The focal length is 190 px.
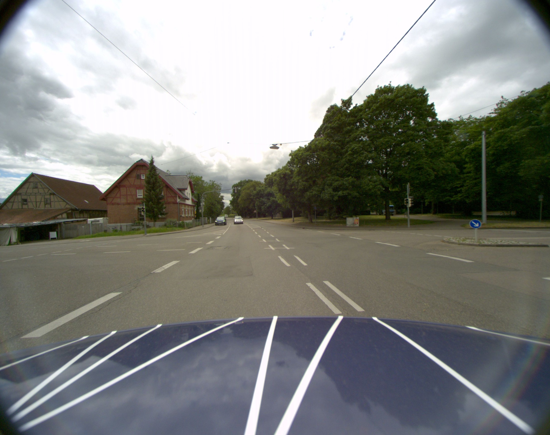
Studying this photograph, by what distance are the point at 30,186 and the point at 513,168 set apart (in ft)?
218

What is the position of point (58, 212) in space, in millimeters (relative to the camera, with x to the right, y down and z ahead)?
(-36457, -1208, 32408)

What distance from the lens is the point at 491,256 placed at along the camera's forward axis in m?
7.24

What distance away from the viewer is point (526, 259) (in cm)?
665

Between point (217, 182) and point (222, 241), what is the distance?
39563mm

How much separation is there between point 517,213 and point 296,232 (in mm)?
30287

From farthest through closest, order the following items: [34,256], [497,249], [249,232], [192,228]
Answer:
1. [192,228]
2. [249,232]
3. [34,256]
4. [497,249]

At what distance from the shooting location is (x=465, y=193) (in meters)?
27.4

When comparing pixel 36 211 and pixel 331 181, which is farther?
pixel 36 211

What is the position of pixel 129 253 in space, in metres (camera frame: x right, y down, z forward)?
(-7.80, 1.80, 10.31)

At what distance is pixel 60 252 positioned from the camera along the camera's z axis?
465 inches

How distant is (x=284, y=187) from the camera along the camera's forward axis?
27.1 m

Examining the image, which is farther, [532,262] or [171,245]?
[171,245]

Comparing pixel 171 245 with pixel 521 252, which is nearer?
pixel 521 252

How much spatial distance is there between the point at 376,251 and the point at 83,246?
2048 centimetres

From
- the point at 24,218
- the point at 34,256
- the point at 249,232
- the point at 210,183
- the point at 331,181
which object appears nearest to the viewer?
the point at 34,256

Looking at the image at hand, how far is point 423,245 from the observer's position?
9825 mm

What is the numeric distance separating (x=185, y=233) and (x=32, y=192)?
33642 mm

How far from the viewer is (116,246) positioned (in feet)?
46.2

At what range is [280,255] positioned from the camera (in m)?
8.05

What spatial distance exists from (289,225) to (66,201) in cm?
3936

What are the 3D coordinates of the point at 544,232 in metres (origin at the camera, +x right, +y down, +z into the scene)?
(19.03, 0.92, 13.70)

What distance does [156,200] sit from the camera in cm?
2655
